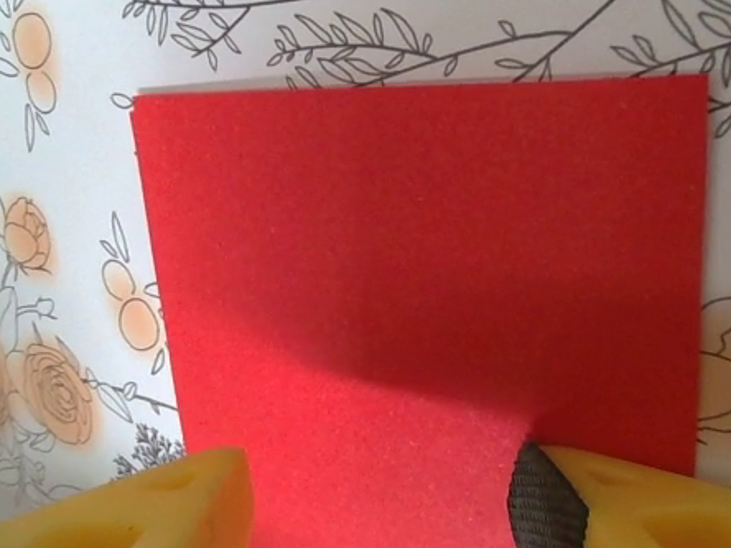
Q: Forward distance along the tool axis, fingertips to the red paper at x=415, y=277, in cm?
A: 1.2 cm
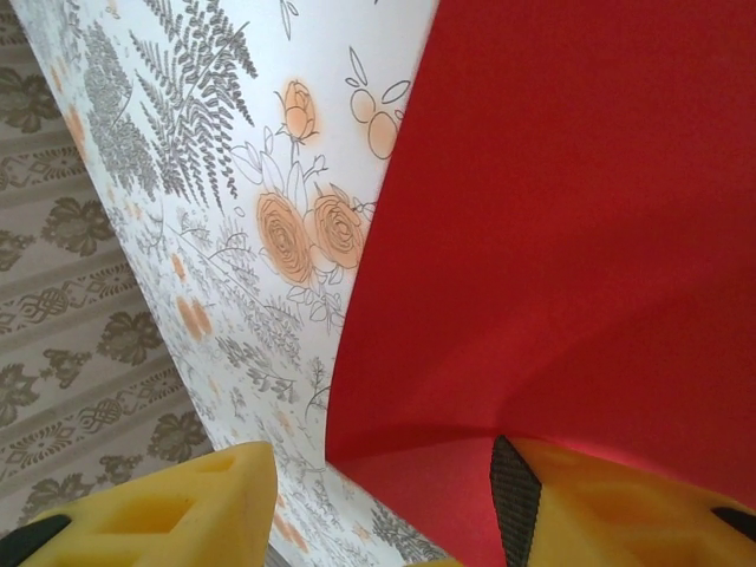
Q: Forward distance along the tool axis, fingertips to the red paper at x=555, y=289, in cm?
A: 1.6 cm
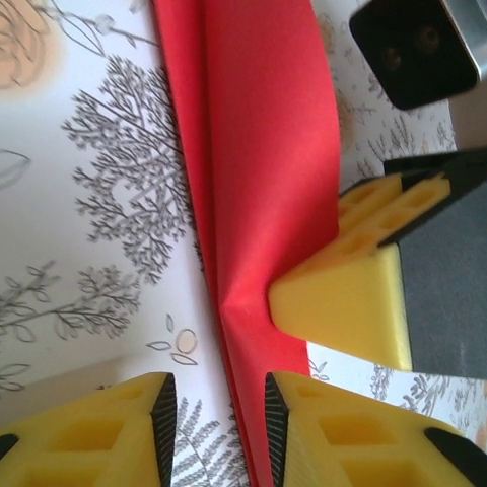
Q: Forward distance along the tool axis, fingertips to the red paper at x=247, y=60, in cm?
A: 4.9 cm
